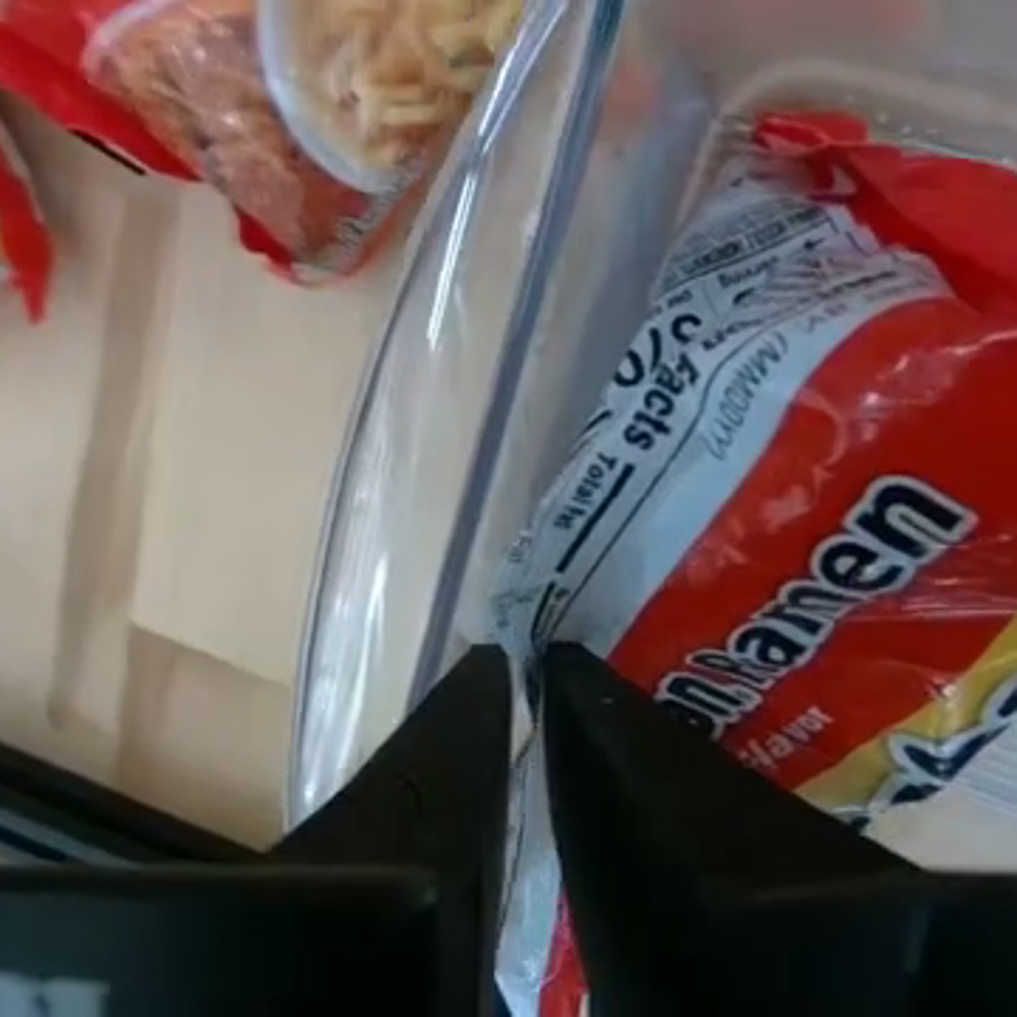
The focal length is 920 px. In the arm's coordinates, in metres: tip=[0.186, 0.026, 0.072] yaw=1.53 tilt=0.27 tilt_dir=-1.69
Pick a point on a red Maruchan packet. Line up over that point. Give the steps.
Red Maruchan packet: at (292, 100)
Where the gripper would land: (597, 479)
Offset right in the image ≈ -0.045 m
Offset up in the image ≈ 0.069 m
Image right, in the arm's axes = (cos(yaw), sin(yaw)) = (cos(1.53), sin(1.53)) = (0.041, 0.999)
Image up, in the arm's axes = (-sin(yaw), cos(yaw)) = (-0.999, 0.041)
Move = offset right × image right + offset up × image up = -0.045 × (0.041, 0.999) + 0.069 × (-0.999, 0.041) = (-0.071, -0.042) m
Target = tip + move = (0.186, 0.026) + (-0.071, -0.042) = (0.115, -0.016) m
Length of the move = √((-0.071)² + (-0.042)²) = 0.082 m
Already lined up (within 0.02 m)? 0.082 ≥ 0.02, so no
